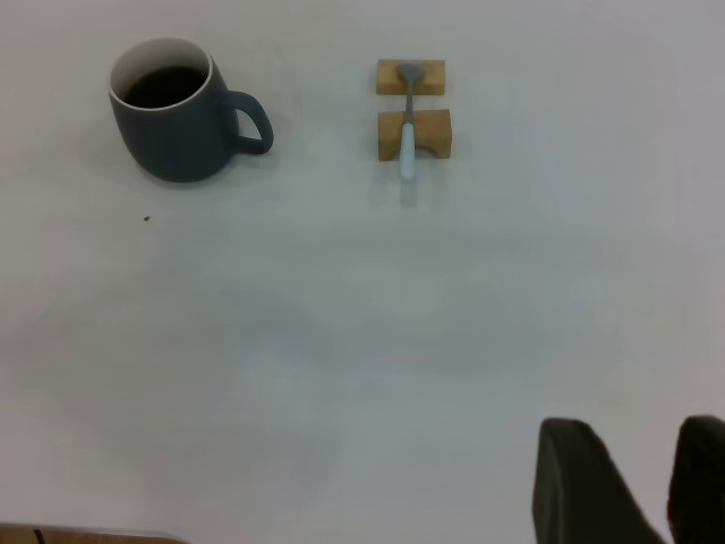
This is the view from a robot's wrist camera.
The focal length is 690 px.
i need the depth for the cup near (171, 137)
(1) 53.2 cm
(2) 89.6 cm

1

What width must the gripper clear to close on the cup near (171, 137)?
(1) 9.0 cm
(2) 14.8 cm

1

